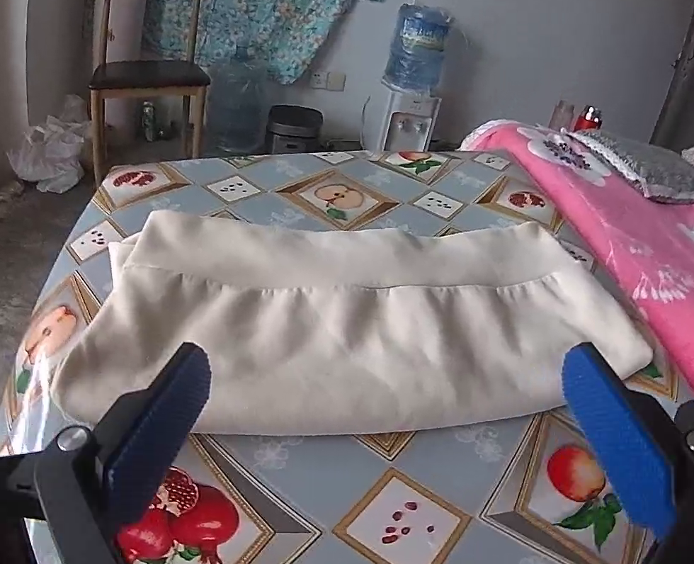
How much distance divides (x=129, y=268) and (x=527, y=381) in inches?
13.71

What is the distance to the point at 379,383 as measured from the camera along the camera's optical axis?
0.304 m

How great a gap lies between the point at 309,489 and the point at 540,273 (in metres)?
0.328

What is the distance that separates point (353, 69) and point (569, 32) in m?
1.237

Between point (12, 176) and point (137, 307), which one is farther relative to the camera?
point (12, 176)

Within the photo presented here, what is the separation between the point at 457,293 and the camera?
0.393 metres

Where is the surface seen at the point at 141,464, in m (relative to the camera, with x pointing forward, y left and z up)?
(0.079, 0.043, -0.039)

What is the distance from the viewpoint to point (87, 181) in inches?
54.67

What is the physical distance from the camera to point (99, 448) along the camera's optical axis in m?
0.073

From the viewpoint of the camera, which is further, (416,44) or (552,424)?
(416,44)

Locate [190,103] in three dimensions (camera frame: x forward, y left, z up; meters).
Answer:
(1.555, 0.641, 0.690)

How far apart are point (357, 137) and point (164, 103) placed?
0.967 metres

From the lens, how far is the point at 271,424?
27.7cm

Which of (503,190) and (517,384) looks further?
(503,190)

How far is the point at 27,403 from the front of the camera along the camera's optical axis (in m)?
0.264

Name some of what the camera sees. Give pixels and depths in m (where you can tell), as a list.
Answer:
- table (403,532): 0.246 m
- wooden chair (148,71): 1.202 m
- cream garment (339,326): 0.346 m
- water dispenser (410,86)

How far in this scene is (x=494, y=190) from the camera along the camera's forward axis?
0.656 meters

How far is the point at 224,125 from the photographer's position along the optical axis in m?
1.759
